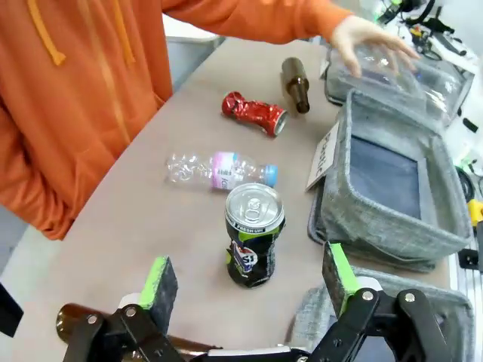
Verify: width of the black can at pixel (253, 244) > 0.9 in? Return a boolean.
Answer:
True
